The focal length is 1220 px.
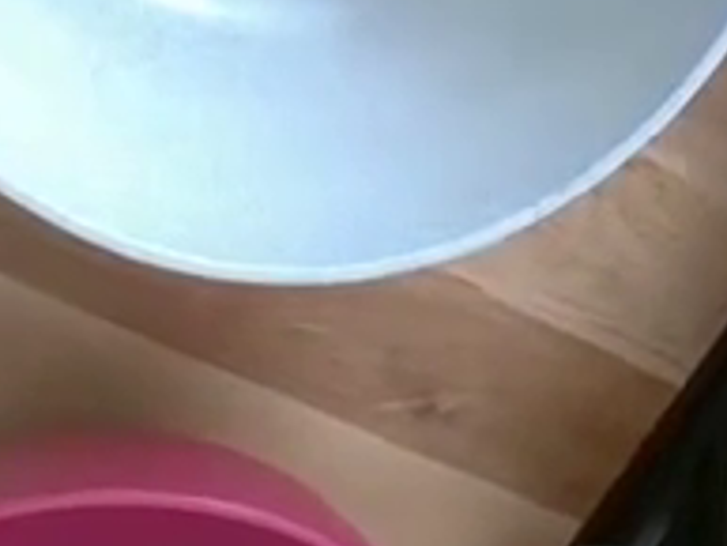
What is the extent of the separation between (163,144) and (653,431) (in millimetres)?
162

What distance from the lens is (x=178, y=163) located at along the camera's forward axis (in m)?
0.21

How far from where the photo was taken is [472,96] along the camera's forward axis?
222mm

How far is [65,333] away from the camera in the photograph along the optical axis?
0.27 metres

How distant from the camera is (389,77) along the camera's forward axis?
234 mm

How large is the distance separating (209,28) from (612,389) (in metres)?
0.14

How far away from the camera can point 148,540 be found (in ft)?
0.95

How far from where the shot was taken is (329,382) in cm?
29.2

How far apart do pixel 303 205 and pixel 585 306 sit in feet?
0.37

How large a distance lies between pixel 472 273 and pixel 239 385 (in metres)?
0.06

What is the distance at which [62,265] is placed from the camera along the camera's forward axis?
26.7cm

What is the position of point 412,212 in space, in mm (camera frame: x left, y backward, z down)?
(-8, -205, -10)

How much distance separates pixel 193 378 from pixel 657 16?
0.13m

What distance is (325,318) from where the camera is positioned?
0.935 ft

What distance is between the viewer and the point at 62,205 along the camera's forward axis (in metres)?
0.19

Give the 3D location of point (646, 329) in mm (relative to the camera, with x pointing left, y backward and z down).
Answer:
(-68, -303, 14)

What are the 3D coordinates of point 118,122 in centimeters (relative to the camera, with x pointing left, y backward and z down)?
(4.3, -21.2, -2.6)
